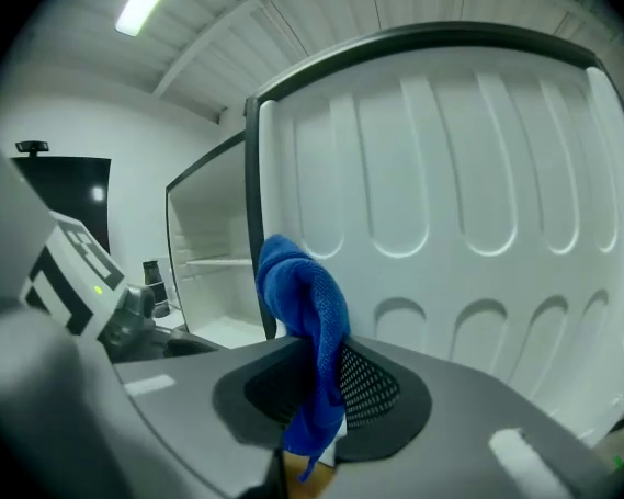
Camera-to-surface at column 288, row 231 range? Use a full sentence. Along the camera's viewing axis, the surface at column 288, row 231 is 147 millimetres out.
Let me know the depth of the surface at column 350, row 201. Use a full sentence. Judging by eye, the surface at column 350, row 201 is 118 millimetres from the camera.
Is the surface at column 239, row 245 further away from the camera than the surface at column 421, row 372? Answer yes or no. yes
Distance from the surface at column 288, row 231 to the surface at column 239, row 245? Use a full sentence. The surface at column 288, row 231 lies at a distance from the surface at column 239, row 245 of about 457 millimetres.
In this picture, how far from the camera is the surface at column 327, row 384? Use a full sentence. Along the camera's viewing axis, the surface at column 327, row 384 is 85 millimetres out.
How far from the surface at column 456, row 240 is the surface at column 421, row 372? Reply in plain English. Straight-line distance, the surface at column 421, row 372 to the surface at column 456, row 240: 81 millimetres.
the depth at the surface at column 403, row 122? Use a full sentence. The distance from the camera to the surface at column 403, row 122 comes out to 90 millimetres.
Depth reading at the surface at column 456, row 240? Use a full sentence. From where the picture was taken, the surface at column 456, row 240 is about 83 millimetres away.
